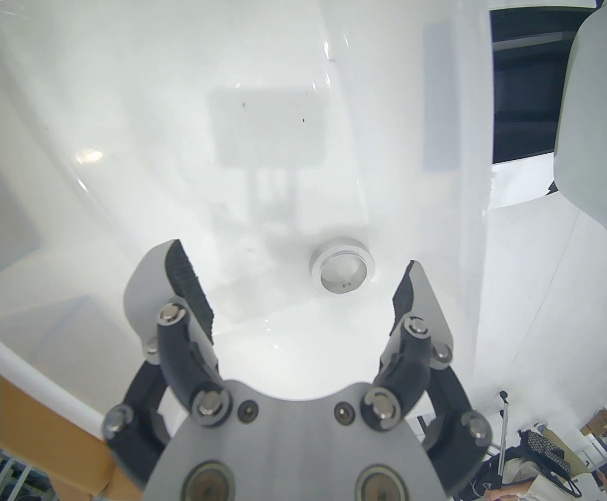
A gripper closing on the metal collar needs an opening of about 2in.
